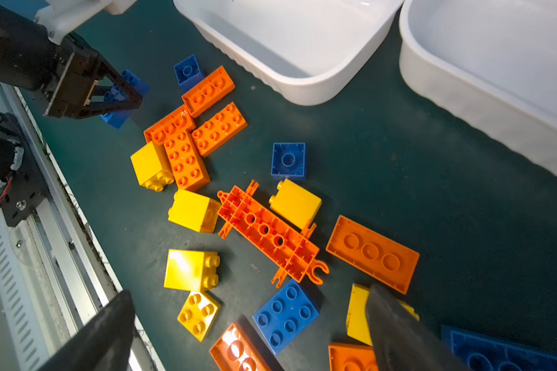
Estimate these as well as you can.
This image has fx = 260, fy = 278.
Q1. If you trim the photo inward from its right edge, which gets cut off first, the small blue brick located at (287,314) or the small yellow square plastic brick located at (190,266)?
A1. the small blue brick

Q2. If the small yellow square plastic brick located at (190,266) slid steadily rightward across the picture while the small blue brick located at (287,314) stayed put, would their side-to-side gap shrink at first?
A2. yes

